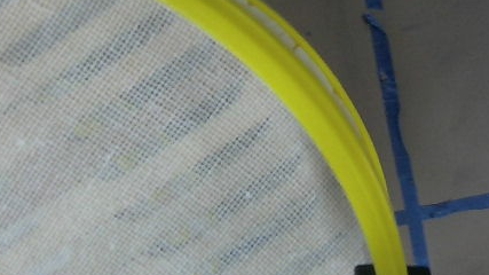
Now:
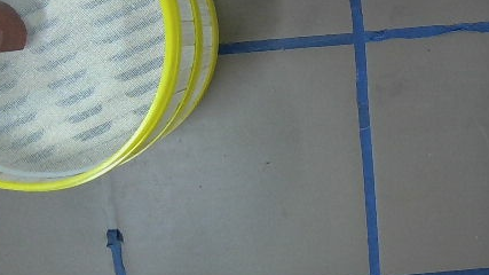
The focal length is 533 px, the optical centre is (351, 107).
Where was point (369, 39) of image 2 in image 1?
[428, 216]
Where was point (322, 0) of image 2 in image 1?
hidden
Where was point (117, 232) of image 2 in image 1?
out of view
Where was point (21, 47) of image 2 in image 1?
out of view
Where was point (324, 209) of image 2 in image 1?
out of view
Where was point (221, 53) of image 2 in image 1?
hidden
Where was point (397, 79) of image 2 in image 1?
[472, 265]
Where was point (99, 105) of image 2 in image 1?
out of view
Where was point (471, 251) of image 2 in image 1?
out of view
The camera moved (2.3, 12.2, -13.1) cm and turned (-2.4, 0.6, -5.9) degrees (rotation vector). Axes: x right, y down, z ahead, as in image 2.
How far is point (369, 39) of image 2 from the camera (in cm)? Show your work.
In image 1: (428, 216)
Lens distortion: small
Corrected for the turn = (428, 216) rotated by (2.4, -0.6, 5.9) degrees = (411, 200)
Shift in y = 200 − 39 = 161 px
Pixels from centre = 200 − 107 = 93 px
Depth = (focal length × move down − pixels from centre × move ahead) ÷ shift = (533 × 12.2 − 93 × (-13.1)) ÷ 161 = (6502.6 − (-1218.3)) ÷ 161 = 7720.9 ÷ 161 = 48.0 cm
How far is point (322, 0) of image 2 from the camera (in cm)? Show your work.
In image 1: hidden, so can't triangulate
Depth ≈ 47.3 cm
